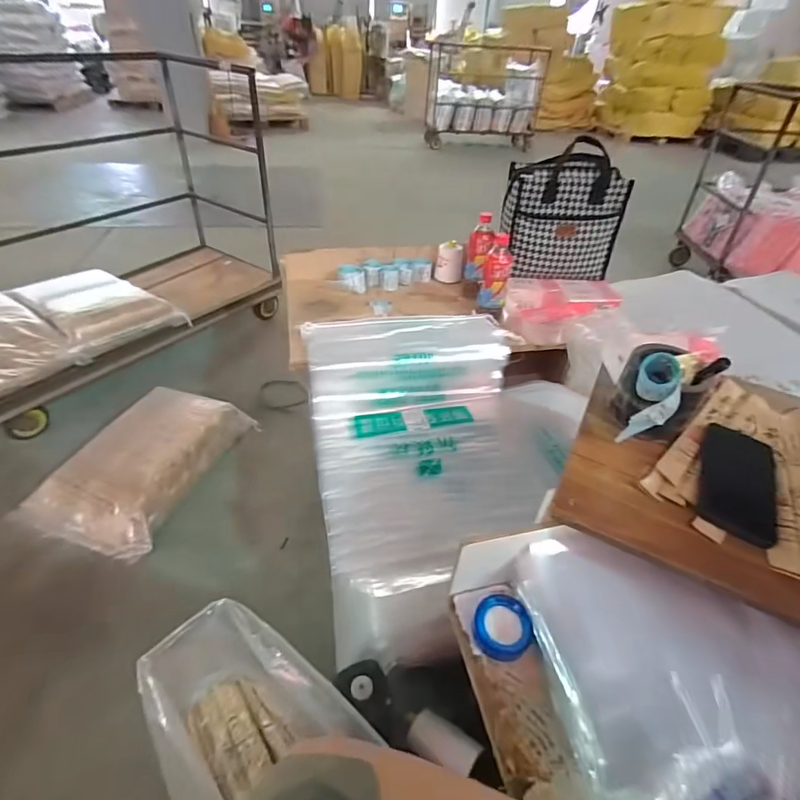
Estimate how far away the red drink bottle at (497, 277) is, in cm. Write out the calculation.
Edges: (504, 232), (488, 311)
Physical size ≈ 19.2 cm
Apparent size = √((504 - 488)² + (311 - 232)²) = 81 px
Focal length ≈ 450 px
Depth = focal length × physical size / apparent size = 450 × 19.2 / 81 = 106.7 cm
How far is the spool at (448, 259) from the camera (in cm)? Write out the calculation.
Edges: (450, 241), (447, 284)
Physical size ≈ 12.7 cm
Apparent size = √((450 - 447)² + (284 - 241)²) = 43 px
Depth = focal length × physical size / apparent size = 450 × 12.7 / 43 = 132.9 cm
